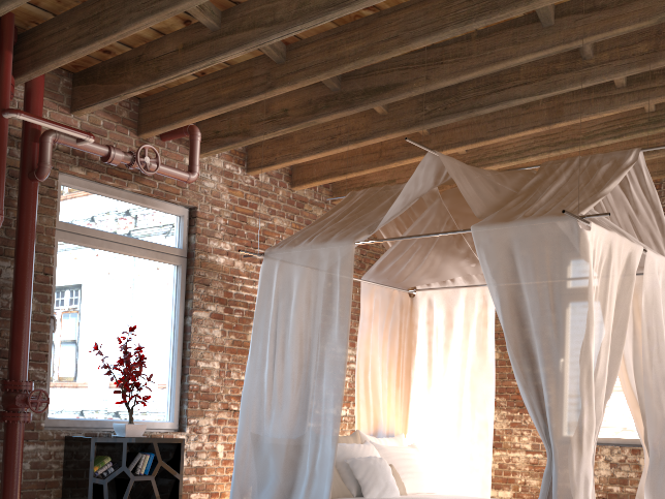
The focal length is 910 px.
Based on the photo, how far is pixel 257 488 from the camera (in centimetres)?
571

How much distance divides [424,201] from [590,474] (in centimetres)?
257

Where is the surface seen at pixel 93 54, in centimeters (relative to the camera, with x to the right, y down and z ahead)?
(-160, -128, 631)

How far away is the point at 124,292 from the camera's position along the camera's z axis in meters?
6.89

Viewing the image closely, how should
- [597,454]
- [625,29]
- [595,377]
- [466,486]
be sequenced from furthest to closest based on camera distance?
[597,454] > [466,486] > [625,29] > [595,377]

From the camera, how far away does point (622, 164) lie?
5.35 metres

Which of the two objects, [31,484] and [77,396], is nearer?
[31,484]

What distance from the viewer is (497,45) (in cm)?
586

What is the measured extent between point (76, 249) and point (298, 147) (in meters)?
2.02

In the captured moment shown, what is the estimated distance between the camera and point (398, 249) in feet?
22.2

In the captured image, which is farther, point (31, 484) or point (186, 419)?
point (186, 419)

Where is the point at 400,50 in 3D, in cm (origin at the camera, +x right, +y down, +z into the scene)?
(40, -117, 562)

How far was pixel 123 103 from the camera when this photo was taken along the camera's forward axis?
695 centimetres

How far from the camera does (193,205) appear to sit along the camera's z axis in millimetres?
7409

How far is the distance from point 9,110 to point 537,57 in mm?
3174

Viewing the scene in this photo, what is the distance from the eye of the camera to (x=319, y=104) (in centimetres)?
672

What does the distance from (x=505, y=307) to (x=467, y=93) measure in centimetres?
224

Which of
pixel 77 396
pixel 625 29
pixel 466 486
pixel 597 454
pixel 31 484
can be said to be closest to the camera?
pixel 625 29

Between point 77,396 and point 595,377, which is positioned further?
point 77,396

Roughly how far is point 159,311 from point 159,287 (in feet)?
0.61

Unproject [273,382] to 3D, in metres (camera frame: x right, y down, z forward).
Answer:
(-0.38, 0.85, 5.75)

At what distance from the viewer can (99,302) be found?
6701mm

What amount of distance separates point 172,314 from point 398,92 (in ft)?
8.17
